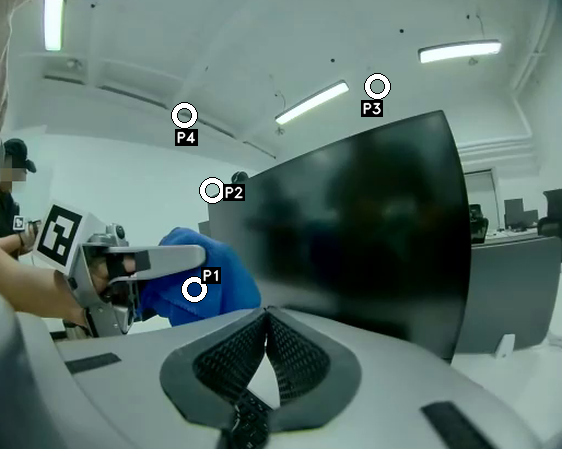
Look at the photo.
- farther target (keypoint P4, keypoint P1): keypoint P4
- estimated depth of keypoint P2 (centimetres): 253.8
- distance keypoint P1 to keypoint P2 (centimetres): 265.8
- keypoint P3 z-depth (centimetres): 207.6
